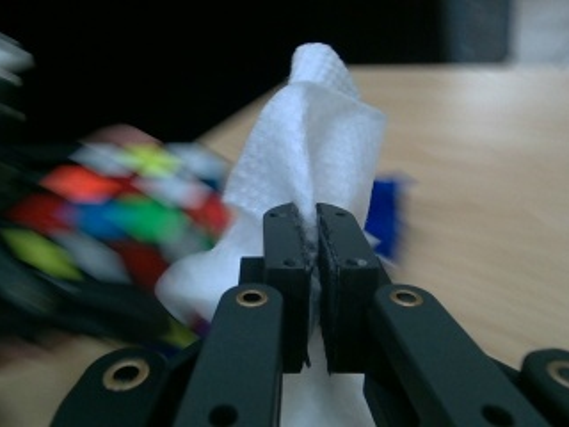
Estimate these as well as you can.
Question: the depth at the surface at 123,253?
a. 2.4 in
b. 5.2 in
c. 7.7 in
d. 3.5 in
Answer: b

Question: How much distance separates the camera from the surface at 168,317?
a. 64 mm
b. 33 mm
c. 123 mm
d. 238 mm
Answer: c

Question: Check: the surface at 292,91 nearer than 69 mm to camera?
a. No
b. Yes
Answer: a

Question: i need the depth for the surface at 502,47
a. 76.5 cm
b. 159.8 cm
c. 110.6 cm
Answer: b

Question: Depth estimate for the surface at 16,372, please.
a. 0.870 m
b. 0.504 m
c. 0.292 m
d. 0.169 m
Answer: c

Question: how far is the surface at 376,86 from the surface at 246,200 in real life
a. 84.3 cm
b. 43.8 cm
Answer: b

